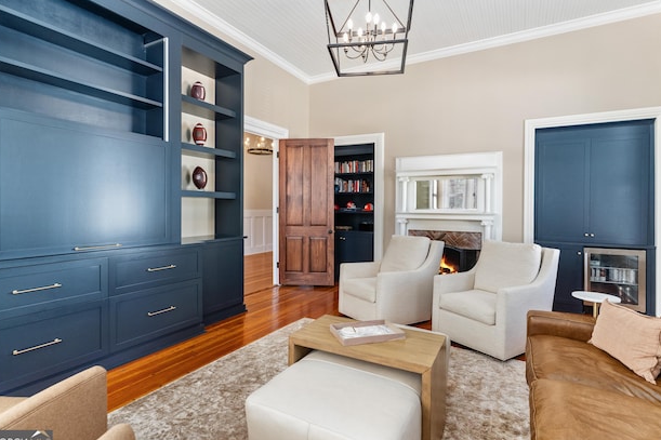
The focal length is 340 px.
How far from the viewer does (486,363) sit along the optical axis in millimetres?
2618

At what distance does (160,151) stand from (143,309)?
131cm

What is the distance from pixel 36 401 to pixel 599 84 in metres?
5.34

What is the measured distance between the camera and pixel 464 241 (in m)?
4.70

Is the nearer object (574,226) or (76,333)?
(76,333)

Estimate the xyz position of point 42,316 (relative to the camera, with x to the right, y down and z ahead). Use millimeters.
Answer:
(-1812, 607, 2155)

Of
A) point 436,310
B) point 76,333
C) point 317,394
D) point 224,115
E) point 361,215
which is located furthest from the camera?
point 361,215

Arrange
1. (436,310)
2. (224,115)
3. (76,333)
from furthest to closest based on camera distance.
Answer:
(224,115), (436,310), (76,333)

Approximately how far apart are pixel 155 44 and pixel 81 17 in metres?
0.53

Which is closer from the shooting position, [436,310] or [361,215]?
[436,310]

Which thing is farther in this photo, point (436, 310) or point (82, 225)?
point (436, 310)

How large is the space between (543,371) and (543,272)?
1.47m

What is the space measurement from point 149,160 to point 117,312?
1226 mm

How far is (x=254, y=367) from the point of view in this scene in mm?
2519

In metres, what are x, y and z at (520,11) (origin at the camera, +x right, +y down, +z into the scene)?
(2.12, -2.33, 3.85)

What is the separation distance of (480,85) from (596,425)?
4380mm

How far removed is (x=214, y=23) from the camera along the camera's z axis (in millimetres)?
3995

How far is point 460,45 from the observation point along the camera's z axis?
4.65 m

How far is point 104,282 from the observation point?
2482 millimetres

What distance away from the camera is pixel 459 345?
9.86 ft

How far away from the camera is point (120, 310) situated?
8.48ft

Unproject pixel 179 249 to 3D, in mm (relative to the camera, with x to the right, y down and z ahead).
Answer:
(-1337, 259, 3027)

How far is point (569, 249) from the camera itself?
13.6 feet
